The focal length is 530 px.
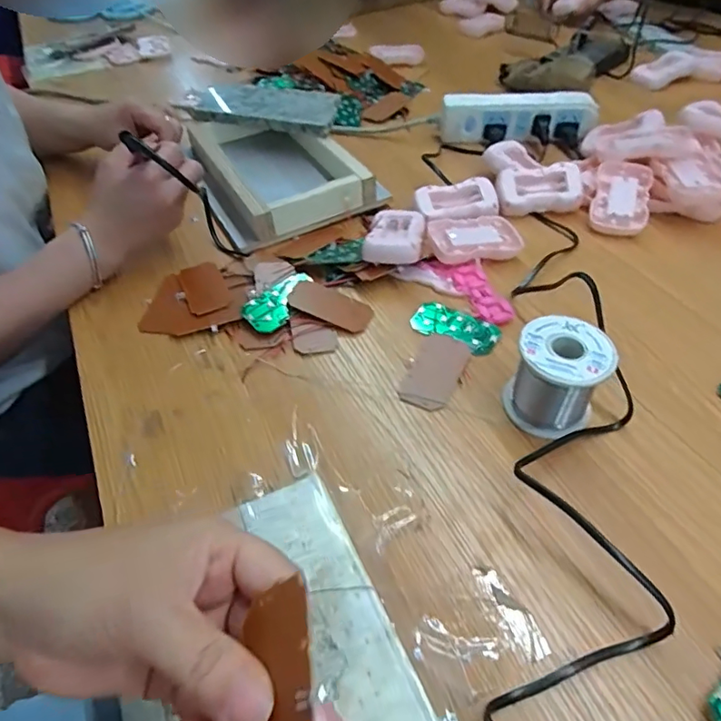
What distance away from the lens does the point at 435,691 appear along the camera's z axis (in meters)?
0.27

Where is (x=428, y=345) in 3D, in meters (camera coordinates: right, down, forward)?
(0.056, -0.013, 0.441)

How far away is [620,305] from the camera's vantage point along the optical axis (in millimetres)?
477

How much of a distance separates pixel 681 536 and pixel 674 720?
4.24 inches

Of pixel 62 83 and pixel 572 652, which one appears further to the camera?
pixel 62 83

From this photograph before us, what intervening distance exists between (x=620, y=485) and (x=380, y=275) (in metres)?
0.27

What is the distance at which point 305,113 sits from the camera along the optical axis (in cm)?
64.1

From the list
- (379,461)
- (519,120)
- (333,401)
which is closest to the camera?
(379,461)

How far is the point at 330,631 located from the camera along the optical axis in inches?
11.37

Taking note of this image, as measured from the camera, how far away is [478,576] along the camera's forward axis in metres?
0.31

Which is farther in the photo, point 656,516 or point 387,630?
point 656,516

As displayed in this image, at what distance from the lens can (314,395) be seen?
412 mm

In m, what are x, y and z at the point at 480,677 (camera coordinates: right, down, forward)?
(0.063, 0.167, 0.278)

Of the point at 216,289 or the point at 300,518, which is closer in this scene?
the point at 300,518

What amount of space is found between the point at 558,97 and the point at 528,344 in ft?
1.50

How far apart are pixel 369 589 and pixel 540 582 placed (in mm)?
102

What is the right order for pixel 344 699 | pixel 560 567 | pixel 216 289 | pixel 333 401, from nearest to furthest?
1. pixel 344 699
2. pixel 560 567
3. pixel 333 401
4. pixel 216 289

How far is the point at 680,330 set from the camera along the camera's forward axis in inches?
17.80

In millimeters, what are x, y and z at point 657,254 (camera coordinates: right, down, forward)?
(294, -105, 522)

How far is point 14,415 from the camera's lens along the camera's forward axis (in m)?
0.60

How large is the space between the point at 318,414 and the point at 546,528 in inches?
6.90

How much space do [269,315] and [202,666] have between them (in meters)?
0.32

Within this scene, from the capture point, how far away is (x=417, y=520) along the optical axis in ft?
1.11
